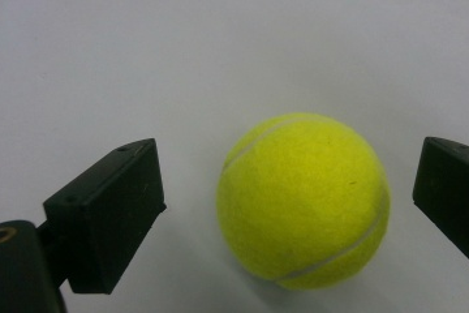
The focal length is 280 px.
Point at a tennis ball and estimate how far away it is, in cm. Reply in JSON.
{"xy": [304, 191], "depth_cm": 8.6}
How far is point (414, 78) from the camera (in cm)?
17.2
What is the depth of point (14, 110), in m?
0.151
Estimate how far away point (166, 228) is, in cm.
13.9
